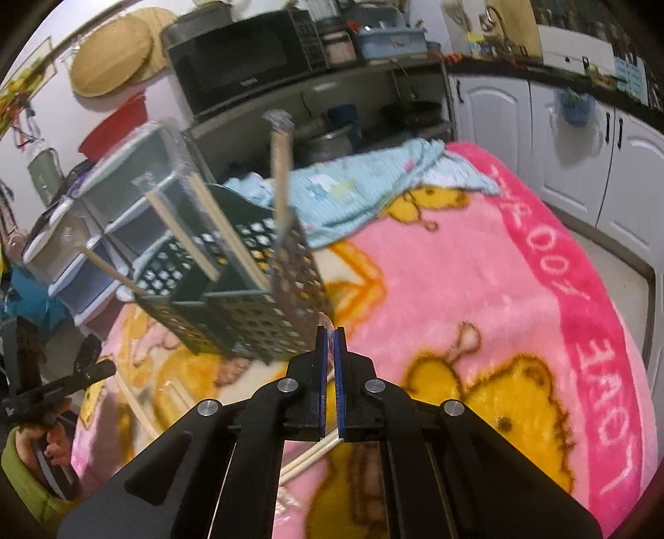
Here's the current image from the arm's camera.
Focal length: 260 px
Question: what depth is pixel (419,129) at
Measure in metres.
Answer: 0.995 meters

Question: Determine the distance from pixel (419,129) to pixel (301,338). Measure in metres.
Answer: 1.162 meters

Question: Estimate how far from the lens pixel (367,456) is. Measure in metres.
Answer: 0.151 meters

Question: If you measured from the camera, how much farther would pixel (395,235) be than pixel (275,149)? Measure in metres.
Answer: 0.144 meters

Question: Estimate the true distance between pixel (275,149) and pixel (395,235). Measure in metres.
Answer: 0.194 meters

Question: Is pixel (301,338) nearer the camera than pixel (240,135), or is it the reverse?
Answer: Pixel (301,338)

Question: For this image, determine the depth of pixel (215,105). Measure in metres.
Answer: 0.547 meters

